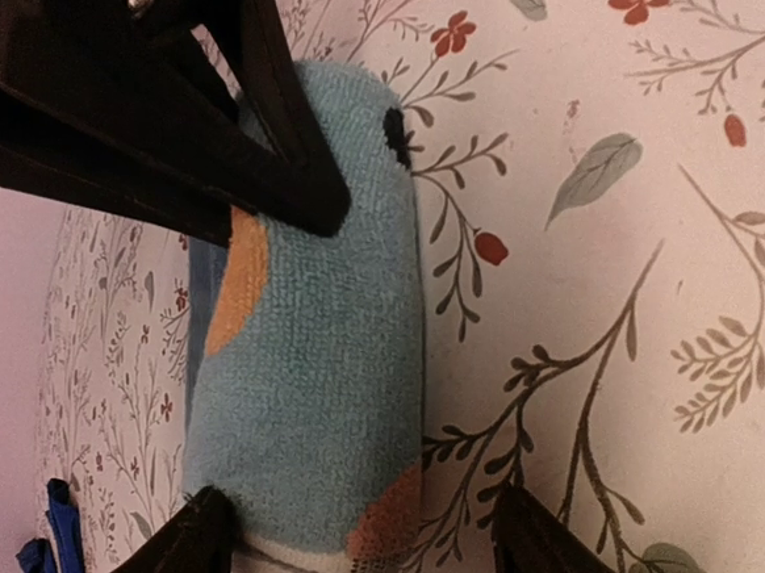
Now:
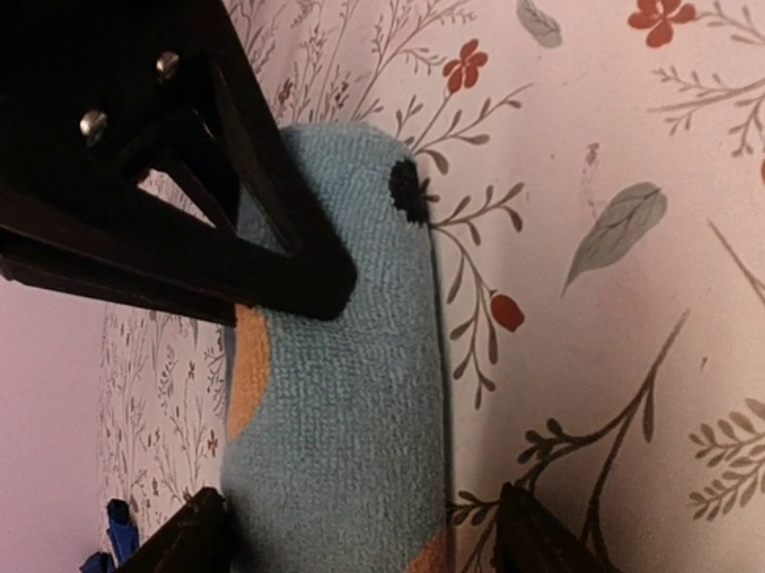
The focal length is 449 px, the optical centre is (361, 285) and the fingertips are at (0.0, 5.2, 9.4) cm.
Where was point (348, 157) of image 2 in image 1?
[349, 93]
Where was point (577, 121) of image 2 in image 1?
[559, 82]
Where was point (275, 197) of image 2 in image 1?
[284, 113]
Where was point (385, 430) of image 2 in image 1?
[374, 347]
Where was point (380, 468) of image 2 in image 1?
[366, 385]
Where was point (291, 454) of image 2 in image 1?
[279, 365]
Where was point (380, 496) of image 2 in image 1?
[364, 413]
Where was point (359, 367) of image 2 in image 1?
[353, 283]
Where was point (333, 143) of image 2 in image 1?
[336, 80]
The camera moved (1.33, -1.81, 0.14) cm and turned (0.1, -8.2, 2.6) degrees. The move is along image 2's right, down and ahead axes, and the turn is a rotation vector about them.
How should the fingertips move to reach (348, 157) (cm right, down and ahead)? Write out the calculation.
Same point in image 1: (349, 93)
Lens distortion: too large to triangulate
Depth by eye ≈ 10.8 cm
Right of the camera = (x - centre x) × depth / focal length = (348 - 361) × 10.8 / 449 = -0.3 cm
Down from the camera = (y - centre y) × depth / focal length = (157 - 285) × 10.8 / 449 = -3.1 cm
From the fingertips = (right, down, depth) - fingertips = (-0.3, -3.1, 10.8) - (0.0, 5.2, 9.4) = (-0.3, -8.3, 1.4) cm
Between the fingers? no
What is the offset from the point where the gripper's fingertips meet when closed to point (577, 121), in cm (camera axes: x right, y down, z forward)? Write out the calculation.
Same point in image 1: (559, 82)
Lens distortion: too large to triangulate
Depth by eye ≈ 9.6 cm
Right of the camera ≈ 5.3 cm
Down from the camera ≈ -4.0 cm
From the fingertips = (right, down, depth) - fingertips = (5.3, -4.0, 9.6) - (0.0, 5.2, 9.4) = (5.3, -9.2, 0.2) cm
Between the fingers? no
